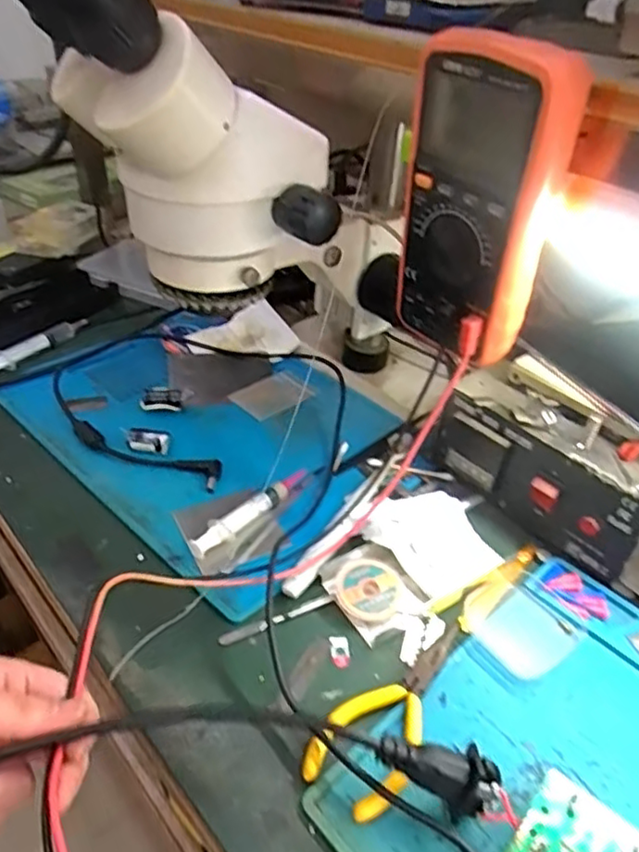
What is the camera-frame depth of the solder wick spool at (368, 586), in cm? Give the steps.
Edge pixels: (332, 590), (403, 590)
True size across the line of sight ≈ 4.7 cm
Size in pixels = 403 − 332 = 71 px
Focal length ≈ 640 px
Depth = focal length × true size / size in pixels = 640 × 4.7 / 71 = 42.4 cm
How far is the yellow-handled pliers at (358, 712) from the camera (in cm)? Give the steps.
Edge pixels: (458, 623), (356, 822)
True size across the line of sight ≈ 12.8 cm
Size in pixels = √((458 − 356)² + (822 − 623)²) = 224 px
Depth = focal length × true size / size in pixels = 640 × 12.8 / 224 = 36.6 cm
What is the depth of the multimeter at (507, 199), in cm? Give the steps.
Edge pixels: (518, 36), (437, 344)
True size across the line of sight ≈ 18.9 cm
Size in pixels = √((518 − 437)² + (344 − 36)²) = 318 px
Depth = focal length × true size / size in pixels = 640 × 18.9 / 318 = 38.0 cm
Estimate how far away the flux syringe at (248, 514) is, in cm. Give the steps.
Edge pixels: (191, 551), (307, 474)
True size across the line of sight ≈ 10.3 cm
Size in pixels = √((307 − 191)² + (551 − 474)²) = 139 px
Depth = focal length × true size / size in pixels = 640 × 10.3 / 139 = 47.4 cm
